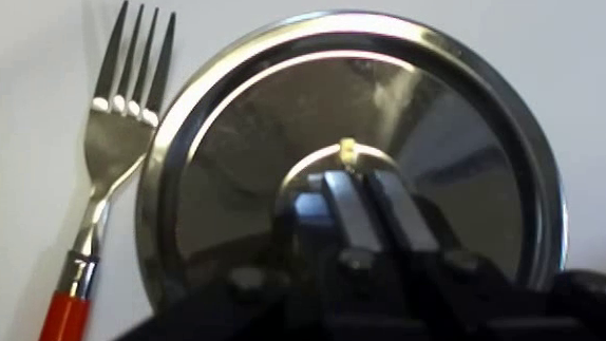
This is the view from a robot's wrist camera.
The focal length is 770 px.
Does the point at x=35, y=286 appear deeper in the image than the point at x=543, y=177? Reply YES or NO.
YES

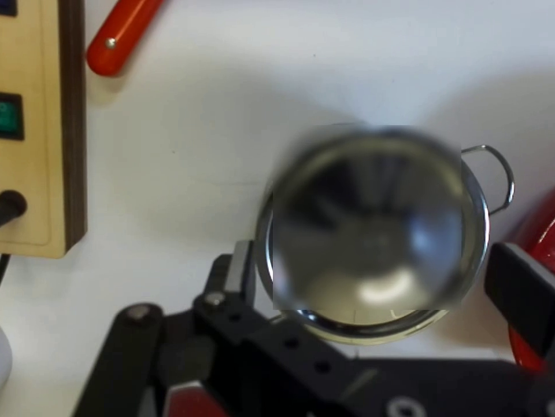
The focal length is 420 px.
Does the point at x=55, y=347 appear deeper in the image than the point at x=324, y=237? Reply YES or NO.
YES

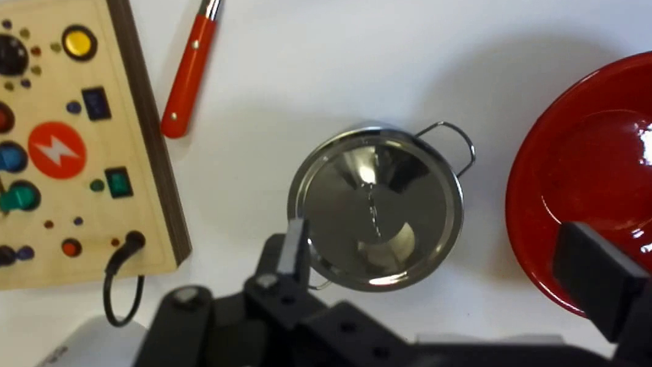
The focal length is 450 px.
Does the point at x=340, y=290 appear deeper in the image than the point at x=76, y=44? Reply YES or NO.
YES

